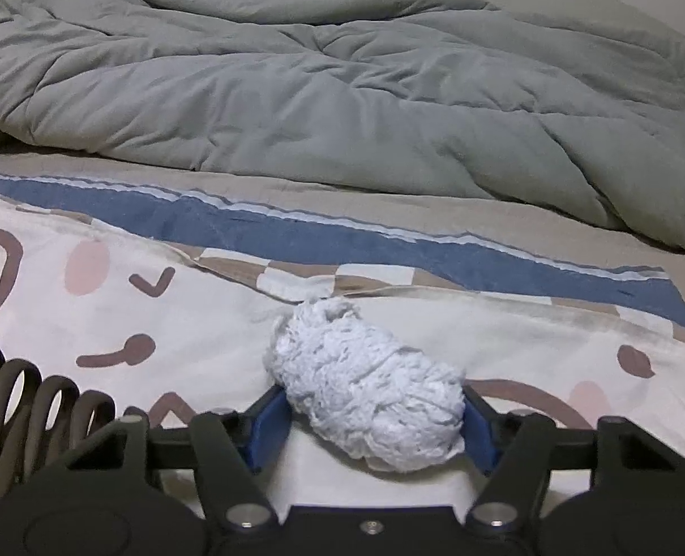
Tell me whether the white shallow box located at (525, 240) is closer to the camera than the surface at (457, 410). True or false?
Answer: Not in frame
How far does the white yarn ball lie from the point of view of this shot? No need to be exact. Write numbers in words.
Answer: Thirteen centimetres
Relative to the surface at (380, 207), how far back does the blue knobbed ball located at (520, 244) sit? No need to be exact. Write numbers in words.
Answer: Not in frame
Find a rumpled grey duvet and give the pixel.
Answer: (366, 84)
